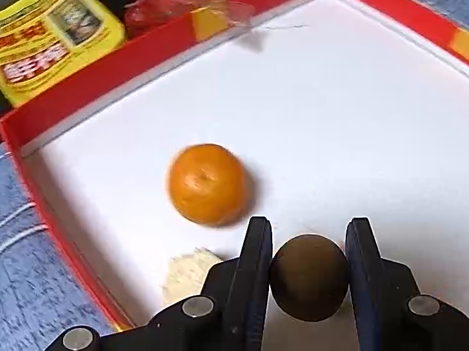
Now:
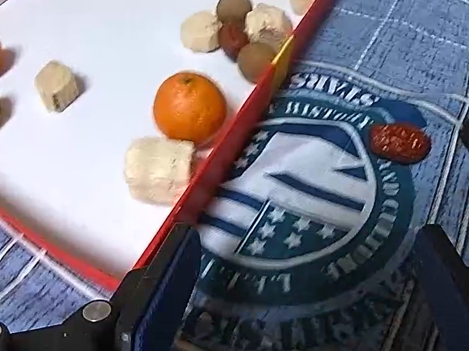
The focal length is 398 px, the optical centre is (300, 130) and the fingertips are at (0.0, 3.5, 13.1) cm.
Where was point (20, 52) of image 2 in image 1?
[262, 182]
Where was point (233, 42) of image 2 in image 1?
out of view
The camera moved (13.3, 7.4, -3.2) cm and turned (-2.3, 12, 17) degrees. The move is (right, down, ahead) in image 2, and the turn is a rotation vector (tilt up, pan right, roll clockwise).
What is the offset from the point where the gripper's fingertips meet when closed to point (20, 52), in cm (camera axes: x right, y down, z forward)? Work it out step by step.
Same point in image 1: (262, 182)
Lens distortion: too large to triangulate
Estimated depth ~ 21.4 cm
Right of the camera ~ -18.7 cm
Down from the camera ~ -5.2 cm
From the fingertips = (right, down, depth) - fingertips = (-18.7, -5.2, 21.4) - (0.0, 3.5, 13.1) = (-18.7, -8.7, 8.3) cm
Would closing now pinch that exact spot? no
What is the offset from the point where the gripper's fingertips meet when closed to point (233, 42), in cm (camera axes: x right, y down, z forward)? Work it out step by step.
Same point in image 1: out of view, so can't triangulate
Estimated depth ~ 21.6 cm
Right of the camera ~ -3.8 cm
Down from the camera ~ -4.9 cm
From the fingertips = (right, down, depth) - fingertips = (-3.8, -4.9, 21.6) - (0.0, 3.5, 13.1) = (-3.8, -8.4, 8.5) cm
Would closing now pinch that exact spot? no
